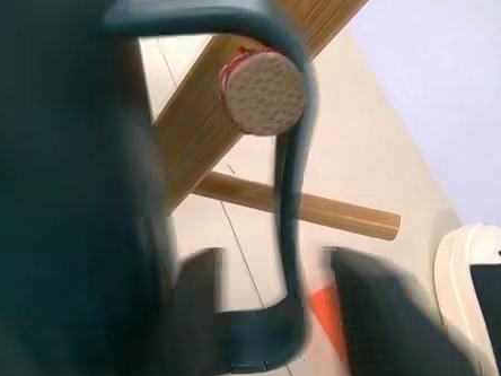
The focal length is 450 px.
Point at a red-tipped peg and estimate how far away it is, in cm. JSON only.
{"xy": [262, 90], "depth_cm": 6.5}
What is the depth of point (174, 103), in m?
0.129
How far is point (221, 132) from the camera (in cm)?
13.2
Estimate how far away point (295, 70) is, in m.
0.064
